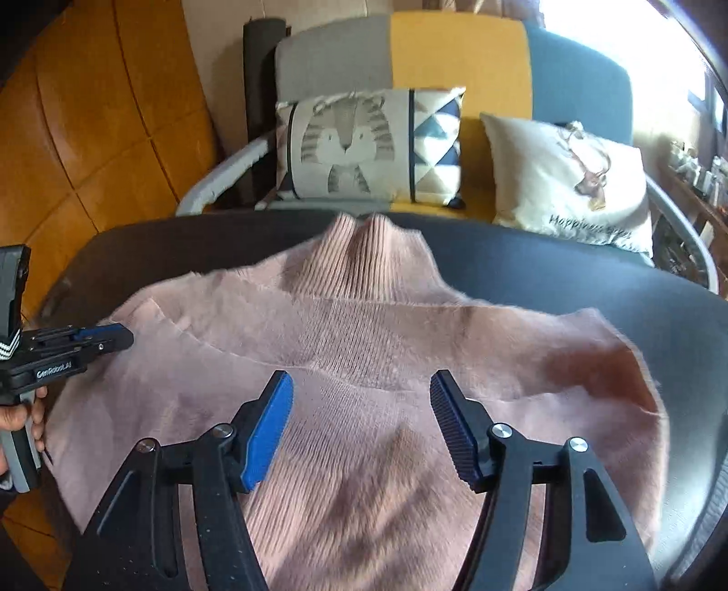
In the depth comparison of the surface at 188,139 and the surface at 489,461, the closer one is the surface at 489,461.
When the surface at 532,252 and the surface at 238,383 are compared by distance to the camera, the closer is the surface at 238,383.
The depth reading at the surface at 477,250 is 25.1cm.
